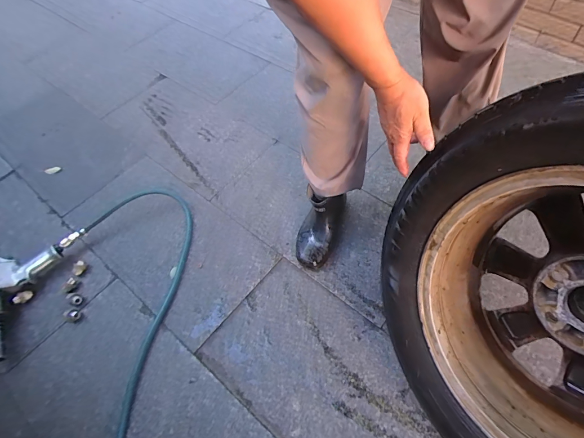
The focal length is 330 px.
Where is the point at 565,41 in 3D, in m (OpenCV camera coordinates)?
(0.980, -0.637, 1.072)

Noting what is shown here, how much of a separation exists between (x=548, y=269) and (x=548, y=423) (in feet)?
0.742

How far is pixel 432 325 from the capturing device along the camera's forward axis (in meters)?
0.537

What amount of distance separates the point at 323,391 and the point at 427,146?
1.751 ft

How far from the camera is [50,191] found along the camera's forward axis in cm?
107.5

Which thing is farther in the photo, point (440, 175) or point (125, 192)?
point (125, 192)

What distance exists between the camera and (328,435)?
640 millimetres

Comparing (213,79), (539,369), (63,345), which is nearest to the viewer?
(539,369)

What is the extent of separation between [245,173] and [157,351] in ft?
1.762

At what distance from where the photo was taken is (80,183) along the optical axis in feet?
3.551

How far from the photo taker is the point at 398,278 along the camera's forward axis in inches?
22.47

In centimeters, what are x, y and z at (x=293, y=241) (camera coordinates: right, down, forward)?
(0.8, 6.0, 88.8)

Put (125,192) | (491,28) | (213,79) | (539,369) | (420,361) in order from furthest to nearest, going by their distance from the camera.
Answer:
(213,79), (125,192), (539,369), (420,361), (491,28)

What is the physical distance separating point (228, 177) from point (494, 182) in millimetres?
789

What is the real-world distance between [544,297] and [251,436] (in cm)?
59.7

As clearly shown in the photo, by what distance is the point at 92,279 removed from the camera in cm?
89.0

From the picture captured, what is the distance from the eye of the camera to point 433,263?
522 millimetres

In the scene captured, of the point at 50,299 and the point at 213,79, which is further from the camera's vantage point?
the point at 213,79

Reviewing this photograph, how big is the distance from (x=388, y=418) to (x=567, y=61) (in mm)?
1349

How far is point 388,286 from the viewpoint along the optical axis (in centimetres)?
60.3

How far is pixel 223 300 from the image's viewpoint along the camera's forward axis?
2.698 feet

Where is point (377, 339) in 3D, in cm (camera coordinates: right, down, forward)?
(19.5, 27.2, 72.1)

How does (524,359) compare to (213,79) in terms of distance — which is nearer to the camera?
(524,359)
